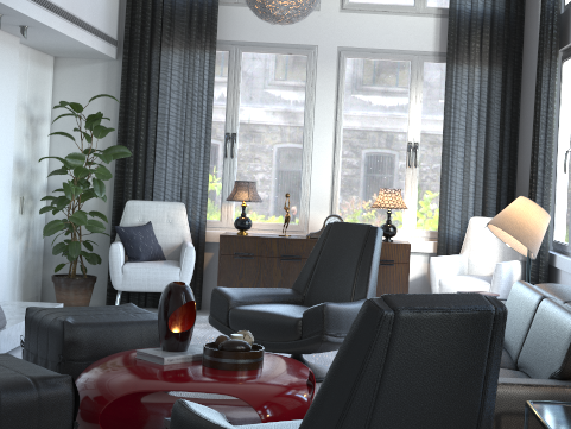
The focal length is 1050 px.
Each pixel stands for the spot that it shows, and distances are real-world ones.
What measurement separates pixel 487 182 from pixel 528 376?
4.01 m

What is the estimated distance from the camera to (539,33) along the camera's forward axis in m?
7.75

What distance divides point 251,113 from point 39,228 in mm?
1821

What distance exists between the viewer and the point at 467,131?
26.1 ft

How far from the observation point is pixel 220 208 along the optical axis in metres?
8.28

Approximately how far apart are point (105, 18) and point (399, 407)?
5863 mm

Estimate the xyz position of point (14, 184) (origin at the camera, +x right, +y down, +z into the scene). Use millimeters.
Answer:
(-1877, -213, 7565)

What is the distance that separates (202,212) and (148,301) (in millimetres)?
791

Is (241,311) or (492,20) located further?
(492,20)

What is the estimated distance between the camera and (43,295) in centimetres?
837

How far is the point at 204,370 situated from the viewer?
418 cm

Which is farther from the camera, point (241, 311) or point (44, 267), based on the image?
point (44, 267)

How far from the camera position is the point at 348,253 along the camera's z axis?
5.93 m

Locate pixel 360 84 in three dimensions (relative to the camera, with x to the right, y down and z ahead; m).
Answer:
(0.58, -1.01, 8.17)

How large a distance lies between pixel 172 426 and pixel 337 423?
66cm

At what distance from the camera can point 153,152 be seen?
8152 millimetres

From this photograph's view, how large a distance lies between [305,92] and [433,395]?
5875 millimetres

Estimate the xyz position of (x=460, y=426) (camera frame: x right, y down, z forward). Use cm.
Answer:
(42, 51, 255)

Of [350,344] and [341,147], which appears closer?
[350,344]

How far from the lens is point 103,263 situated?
8330 mm

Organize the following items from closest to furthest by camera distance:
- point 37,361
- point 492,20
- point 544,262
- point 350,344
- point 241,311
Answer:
point 350,344
point 37,361
point 241,311
point 544,262
point 492,20

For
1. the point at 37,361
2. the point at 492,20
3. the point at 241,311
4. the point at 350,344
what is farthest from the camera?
the point at 492,20

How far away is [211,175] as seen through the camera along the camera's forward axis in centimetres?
827
